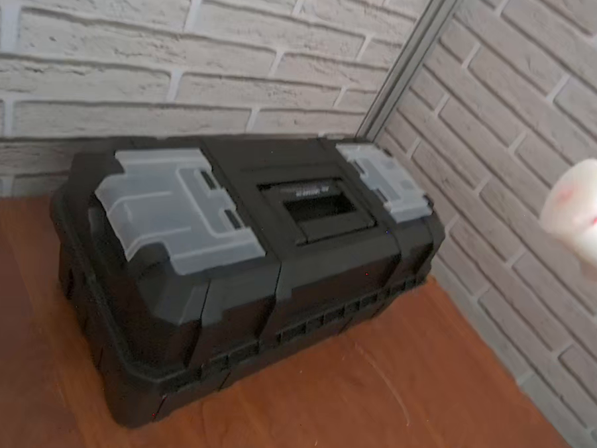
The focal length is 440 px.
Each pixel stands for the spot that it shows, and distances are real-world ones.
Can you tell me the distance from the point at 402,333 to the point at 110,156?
1.559 feet

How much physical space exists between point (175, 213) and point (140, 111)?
27.4 centimetres

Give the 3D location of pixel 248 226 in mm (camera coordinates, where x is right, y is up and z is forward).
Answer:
(-43, -3, 407)

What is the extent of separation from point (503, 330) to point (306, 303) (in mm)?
460

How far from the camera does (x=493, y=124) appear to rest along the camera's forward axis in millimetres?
694

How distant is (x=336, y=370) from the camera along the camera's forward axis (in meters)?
0.578

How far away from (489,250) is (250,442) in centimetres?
48.0

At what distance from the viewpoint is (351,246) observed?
458 millimetres

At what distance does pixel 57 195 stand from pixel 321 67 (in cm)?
43.0

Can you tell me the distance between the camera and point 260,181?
0.462 meters

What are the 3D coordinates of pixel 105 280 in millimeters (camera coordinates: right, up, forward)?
(-148, -41, 370)

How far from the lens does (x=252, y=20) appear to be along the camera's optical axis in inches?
22.86

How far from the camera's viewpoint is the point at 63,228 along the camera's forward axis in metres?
0.405

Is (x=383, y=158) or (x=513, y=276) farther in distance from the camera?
(x=513, y=276)

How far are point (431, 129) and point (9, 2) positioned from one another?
605mm

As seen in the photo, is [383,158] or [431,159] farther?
[431,159]

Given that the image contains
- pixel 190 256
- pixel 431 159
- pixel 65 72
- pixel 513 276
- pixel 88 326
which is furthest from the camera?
pixel 431 159

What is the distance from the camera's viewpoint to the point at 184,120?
64.5 centimetres

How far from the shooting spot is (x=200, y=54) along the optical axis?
1.916 feet

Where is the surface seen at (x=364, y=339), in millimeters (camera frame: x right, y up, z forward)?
(96, -155, 633)

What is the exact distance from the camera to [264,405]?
1.669 feet

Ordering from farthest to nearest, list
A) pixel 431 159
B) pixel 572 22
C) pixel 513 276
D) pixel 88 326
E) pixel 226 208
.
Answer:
pixel 431 159
pixel 513 276
pixel 572 22
pixel 88 326
pixel 226 208

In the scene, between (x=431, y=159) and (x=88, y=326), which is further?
(x=431, y=159)
